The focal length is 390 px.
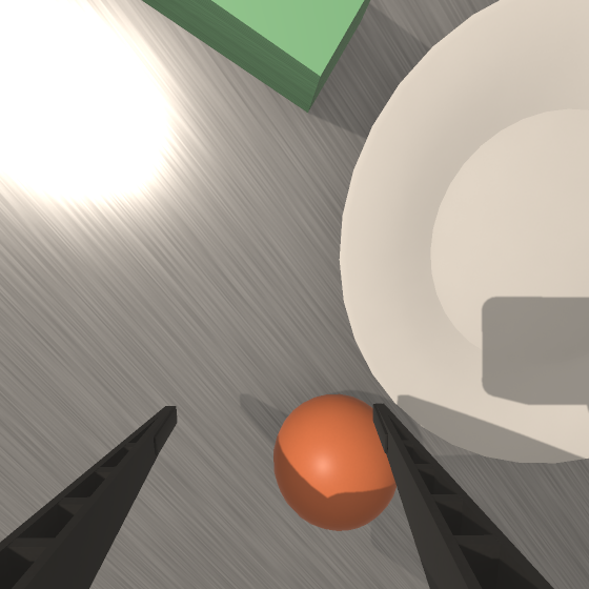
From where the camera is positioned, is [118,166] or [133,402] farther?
[133,402]

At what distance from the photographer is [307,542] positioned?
20.7 cm

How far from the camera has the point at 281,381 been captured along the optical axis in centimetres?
18.8

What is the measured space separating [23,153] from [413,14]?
168mm

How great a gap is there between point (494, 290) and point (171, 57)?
17.0 cm

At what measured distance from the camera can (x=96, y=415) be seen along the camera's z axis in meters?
0.186

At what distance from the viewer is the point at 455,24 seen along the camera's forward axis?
0.159m

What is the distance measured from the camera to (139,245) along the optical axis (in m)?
0.171

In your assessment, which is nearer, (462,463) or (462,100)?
(462,100)

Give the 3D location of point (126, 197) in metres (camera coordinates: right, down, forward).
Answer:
(-0.071, -0.041, 0.167)

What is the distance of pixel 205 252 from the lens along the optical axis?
17.3 cm

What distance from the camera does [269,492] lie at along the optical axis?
20.0 cm

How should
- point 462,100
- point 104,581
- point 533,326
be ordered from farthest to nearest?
point 104,581
point 533,326
point 462,100

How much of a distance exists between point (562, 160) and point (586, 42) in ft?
0.142

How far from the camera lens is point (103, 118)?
160 mm

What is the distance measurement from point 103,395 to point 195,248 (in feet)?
0.272

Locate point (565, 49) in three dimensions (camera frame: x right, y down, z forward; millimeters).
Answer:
(105, -95, 152)
